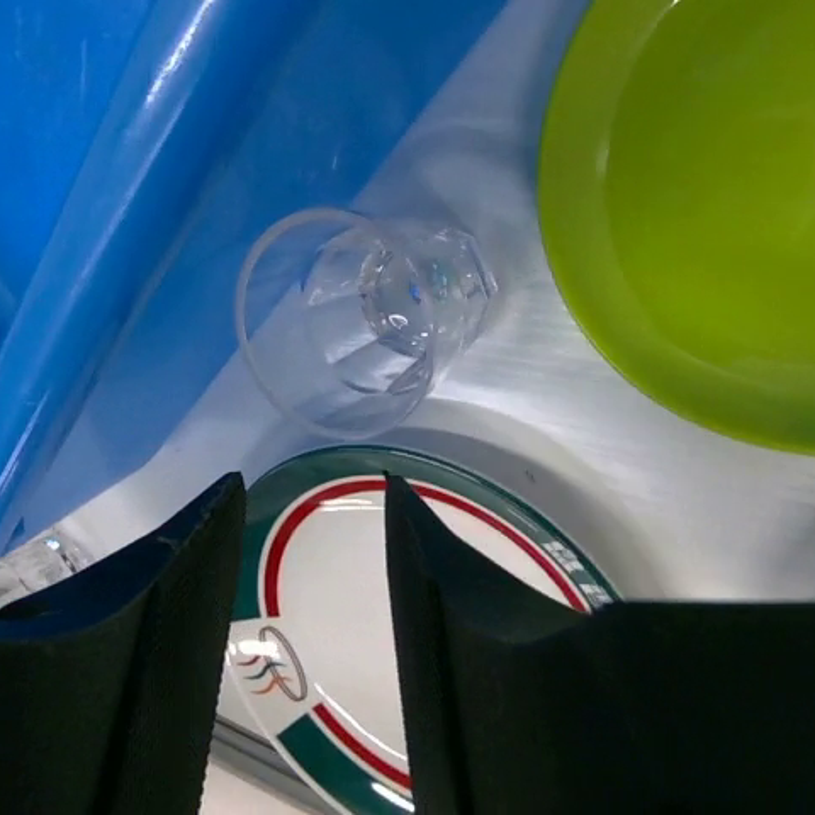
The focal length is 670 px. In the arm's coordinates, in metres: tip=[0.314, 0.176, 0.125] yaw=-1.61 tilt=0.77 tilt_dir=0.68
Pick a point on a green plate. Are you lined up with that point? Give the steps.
Green plate: pixel (703, 162)
Where the gripper would land if lowered vertically: (489, 375)
Error right in the image ≈ 0.057 m
Error up in the image ≈ 0.071 m
Image right, in the arm's axes = (cos(yaw), sin(yaw)) = (cos(-1.61), sin(-1.61)) = (-0.039, -0.999)
Image up, in the arm's axes = (-sin(yaw), cos(yaw)) = (0.999, -0.039)
Move = error right * image right + error up * image up = 0.057 * (-0.039, -0.999) + 0.071 * (0.999, -0.039) = (0.069, -0.060) m
Target = tip + move = (0.314, 0.176) + (0.069, -0.060) = (0.383, 0.116) m
Distance to move = sqrt(0.069^2 + (-0.060)^2) = 0.091 m
Lined up (within 0.02 m)? 0.091 >= 0.02, so no
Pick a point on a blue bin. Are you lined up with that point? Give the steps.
Blue bin: pixel (28, 185)
Where the gripper would land if lowered vertically: (489, 375)
Error right in the image ≈ -0.241 m
Error up in the image ≈ 0.063 m
Image right, in the arm's axes = (cos(yaw), sin(yaw)) = (cos(-1.61), sin(-1.61)) = (-0.039, -0.999)
Image up, in the arm's axes = (-sin(yaw), cos(yaw)) = (0.999, -0.039)
Move = error right * image right + error up * image up = -0.241 * (-0.039, -0.999) + 0.063 * (0.999, -0.039) = (0.072, 0.238) m
Target = tip + move = (0.314, 0.176) + (0.072, 0.238) = (0.386, 0.414) m
Distance to move = sqrt(0.072^2 + 0.238^2) = 0.249 m
Lined up (within 0.02 m)? 0.249 >= 0.02, so no
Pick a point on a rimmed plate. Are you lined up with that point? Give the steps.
Rimmed plate: pixel (311, 657)
Where the gripper would land if lowered vertically: (489, 375)
Error right in the image ≈ -0.078 m
Error up in the image ≈ -0.156 m
Image right, in the arm's axes = (cos(yaw), sin(yaw)) = (cos(-1.61), sin(-1.61)) = (-0.039, -0.999)
Image up, in the arm's axes = (-sin(yaw), cos(yaw)) = (0.999, -0.039)
Move = error right * image right + error up * image up = -0.078 * (-0.039, -0.999) + (-0.156) * (0.999, -0.039) = (-0.153, 0.084) m
Target = tip + move = (0.314, 0.176) + (-0.153, 0.084) = (0.161, 0.260) m
Distance to move = sqrt((-0.153)^2 + 0.084^2) = 0.175 m
Lined up (within 0.02 m)? 0.175 >= 0.02, so no
